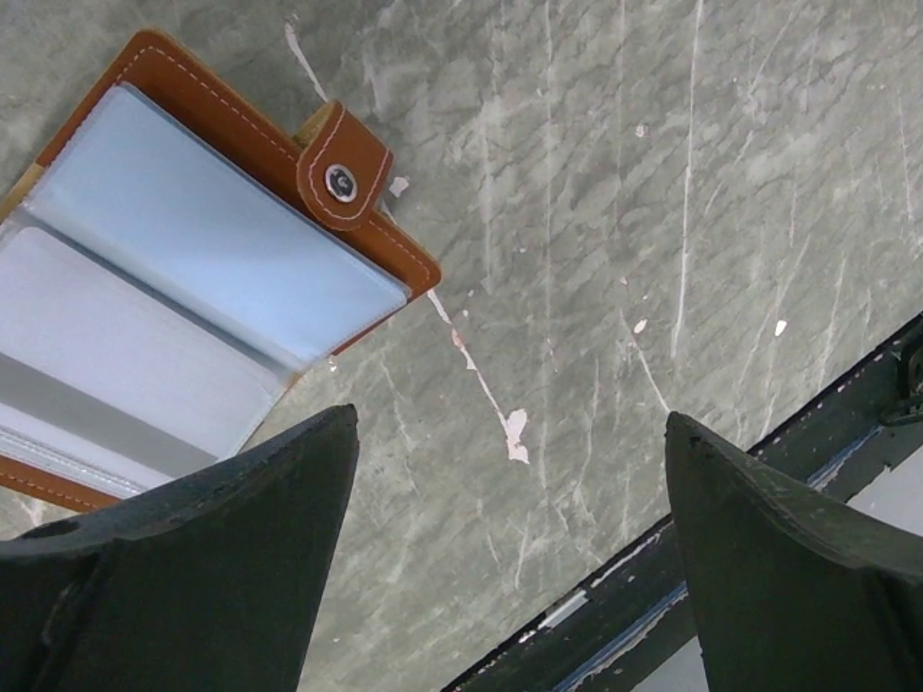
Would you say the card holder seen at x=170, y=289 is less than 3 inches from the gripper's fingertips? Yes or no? no
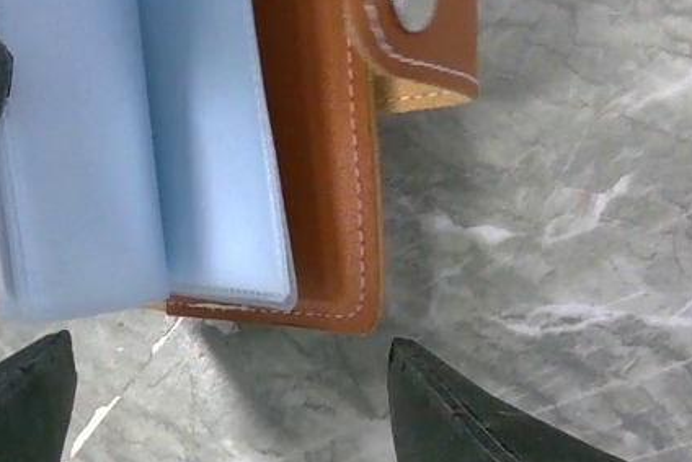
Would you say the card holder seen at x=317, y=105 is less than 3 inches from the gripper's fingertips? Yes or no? yes
